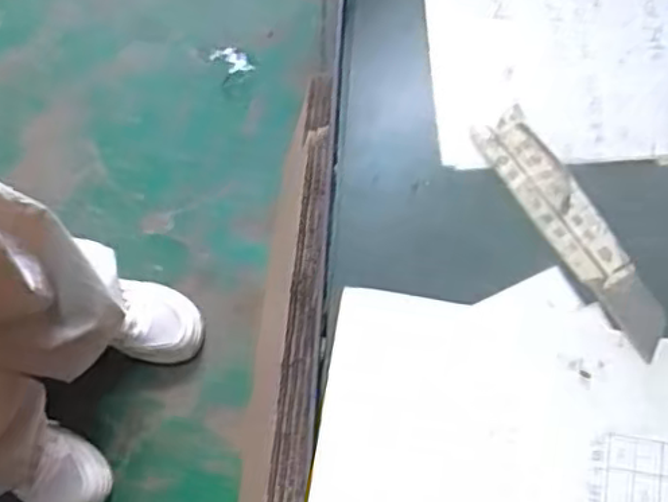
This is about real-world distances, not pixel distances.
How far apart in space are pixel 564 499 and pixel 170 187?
36.79 inches

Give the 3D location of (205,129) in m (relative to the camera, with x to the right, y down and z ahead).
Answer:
(-0.194, -0.182, 1.145)

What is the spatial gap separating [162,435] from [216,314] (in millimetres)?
181

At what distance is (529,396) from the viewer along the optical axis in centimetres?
28.8

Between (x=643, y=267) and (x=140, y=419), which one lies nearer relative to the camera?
(x=643, y=267)

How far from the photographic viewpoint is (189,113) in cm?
115.5

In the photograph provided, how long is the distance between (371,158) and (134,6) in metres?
1.035

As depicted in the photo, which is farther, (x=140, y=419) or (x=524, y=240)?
(x=140, y=419)

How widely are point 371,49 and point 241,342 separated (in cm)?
78.6

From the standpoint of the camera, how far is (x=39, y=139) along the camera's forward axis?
1.134 m

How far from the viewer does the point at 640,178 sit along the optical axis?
0.310 m

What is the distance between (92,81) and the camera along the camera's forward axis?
116.7cm

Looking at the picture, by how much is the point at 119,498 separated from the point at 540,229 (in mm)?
876

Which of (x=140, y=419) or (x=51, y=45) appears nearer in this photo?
(x=140, y=419)

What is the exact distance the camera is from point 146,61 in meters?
1.188

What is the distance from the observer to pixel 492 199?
30.5 cm

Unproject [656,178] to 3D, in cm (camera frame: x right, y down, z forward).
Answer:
(13.0, -2.9, 31.1)

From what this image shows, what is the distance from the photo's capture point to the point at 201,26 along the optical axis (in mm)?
1215

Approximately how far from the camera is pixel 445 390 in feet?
0.941

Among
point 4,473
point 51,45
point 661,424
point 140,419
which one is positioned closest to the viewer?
point 661,424

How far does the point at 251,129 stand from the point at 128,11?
30.7 centimetres

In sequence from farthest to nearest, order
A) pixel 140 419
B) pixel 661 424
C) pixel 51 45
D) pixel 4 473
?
pixel 51 45, pixel 140 419, pixel 4 473, pixel 661 424

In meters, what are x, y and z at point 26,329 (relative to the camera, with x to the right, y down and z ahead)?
(-0.370, 0.094, 0.906)
